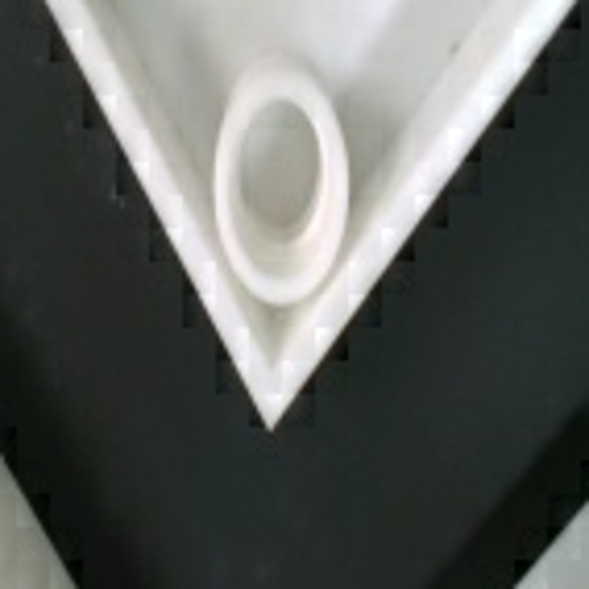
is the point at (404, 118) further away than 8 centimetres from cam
yes
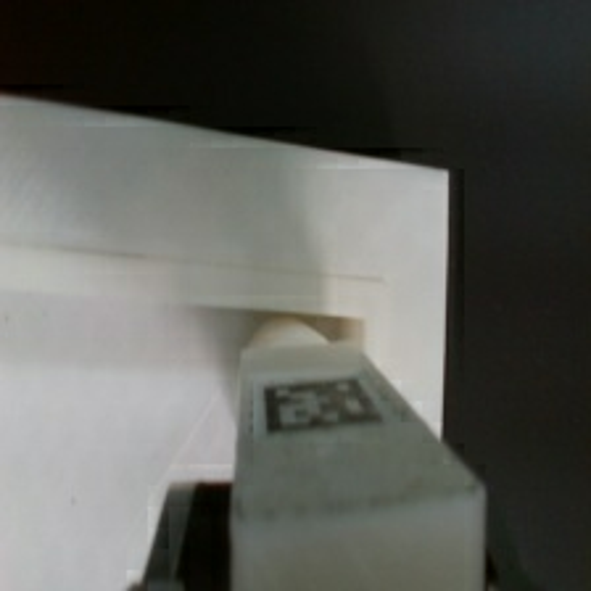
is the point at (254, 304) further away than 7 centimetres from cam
yes
